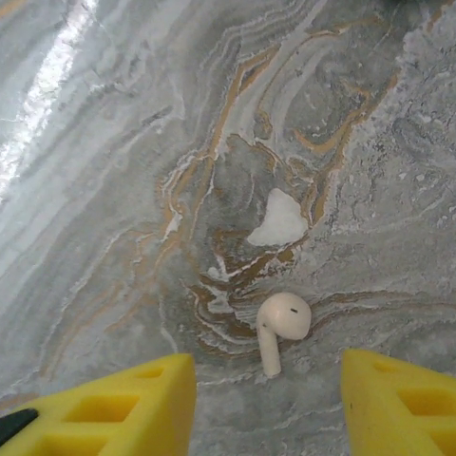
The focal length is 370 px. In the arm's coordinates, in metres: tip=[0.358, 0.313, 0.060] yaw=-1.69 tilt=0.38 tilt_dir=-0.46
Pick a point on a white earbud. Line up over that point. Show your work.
White earbud: at (285, 315)
Where the gripper would land: (254, 322)
Gap right in the image ~ 0.010 m
Gap up in the image ~ 0.004 m
Image right, in the arm's axes = (cos(yaw), sin(yaw)) = (cos(-1.69), sin(-1.69)) = (-0.119, -0.993)
Image up, in the arm's axes = (-sin(yaw), cos(yaw)) = (0.993, -0.119)
Move = gap right * image right + gap up * image up = 0.010 * (-0.119, -0.993) + 0.004 * (0.993, -0.119) = (0.003, -0.010) m
New position = tip + move = (0.358, 0.313) + (0.003, -0.010) = (0.361, 0.303) m
Length of the move = sqrt(0.003**2 + (-0.010)**2) = 0.010 m
Lined up to begin with (within 0.02 m)? 0.010 < 0.02, so yes
